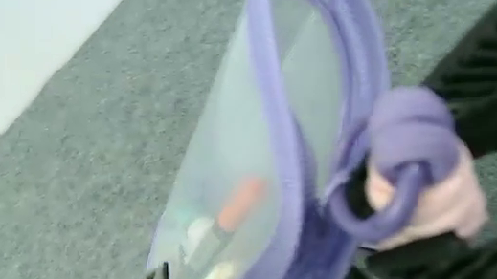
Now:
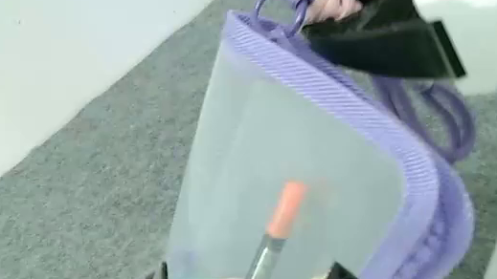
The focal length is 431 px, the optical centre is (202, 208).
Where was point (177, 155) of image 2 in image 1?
[157, 131]
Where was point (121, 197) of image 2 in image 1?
[99, 187]
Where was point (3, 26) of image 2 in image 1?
out of view
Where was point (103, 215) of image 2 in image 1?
[83, 211]
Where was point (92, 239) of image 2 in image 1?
[73, 240]
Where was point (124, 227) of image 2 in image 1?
[106, 224]
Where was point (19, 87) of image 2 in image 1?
out of view
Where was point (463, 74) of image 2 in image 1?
out of view
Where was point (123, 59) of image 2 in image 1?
[83, 20]
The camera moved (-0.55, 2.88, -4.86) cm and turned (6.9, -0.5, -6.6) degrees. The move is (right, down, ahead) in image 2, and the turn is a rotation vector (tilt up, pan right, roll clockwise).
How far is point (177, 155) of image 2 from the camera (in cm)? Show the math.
Same point in image 1: (157, 131)
Lens distortion: small
With the camera's turn undone = (157, 131) rotated by (-6.9, 0.5, 6.6) degrees = (167, 179)
Disparity in y = 179 - 155 = 24 px
Pixels from centre = 179 - 208 = -29 px
Depth = (focal length * move down - pixels from centre * move ahead) / disparity = (431 * 2.88 - (-29) * (-4.86)) / 24 = (1241.28 - 140.94) / 24 = 1100.34 / 24 = 45.8 cm
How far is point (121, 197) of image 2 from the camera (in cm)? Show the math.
Same point in image 1: (99, 187)
Lens distortion: small
With the camera's turn undone = (99, 187) rotated by (-6.9, 0.5, 6.6) degrees = (103, 227)
Disparity in y = 227 - 197 = 30 px
Pixels from centre = 227 - 208 = 19 px
Depth = (focal length * move down - pixels from centre * move ahead) / disparity = (431 * 2.88 - 19 * (-4.86)) / 30 = (1241.28 - (-92.34)) / 30 = 1333.62 / 30 = 44.5 cm
